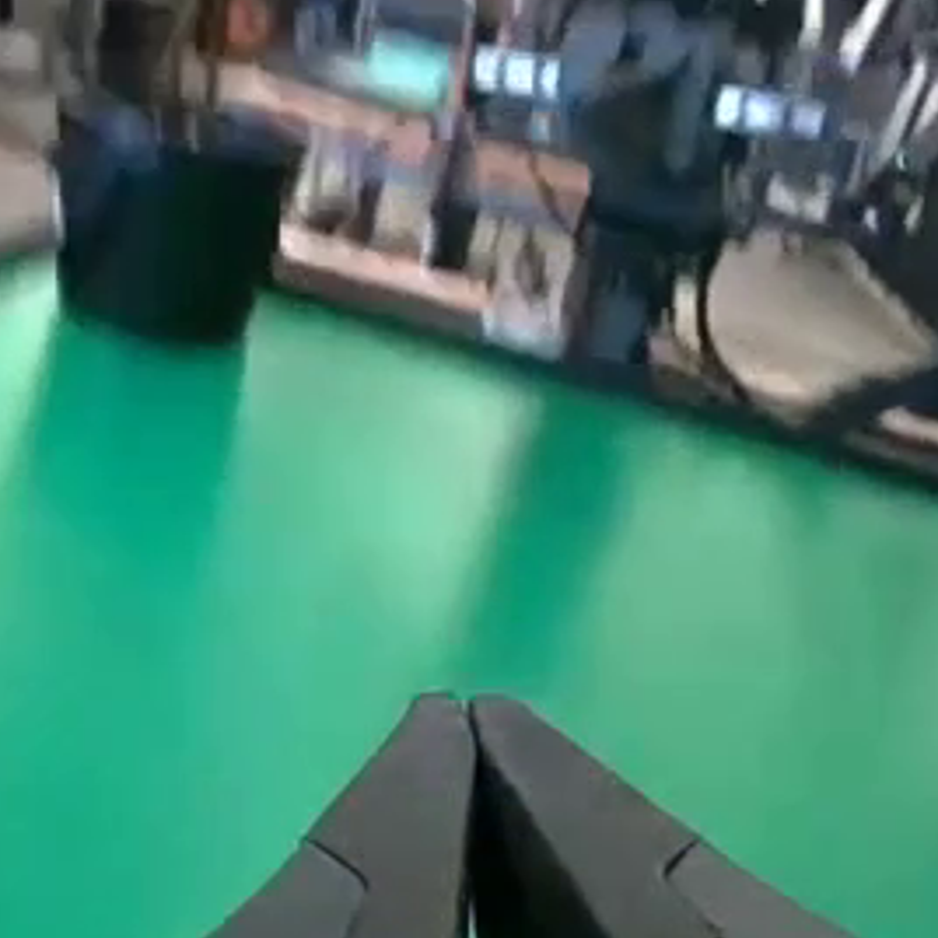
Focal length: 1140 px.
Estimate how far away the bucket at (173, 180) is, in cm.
59.4
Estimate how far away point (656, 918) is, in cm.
6.4
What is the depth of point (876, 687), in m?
0.465
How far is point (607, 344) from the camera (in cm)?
71.8
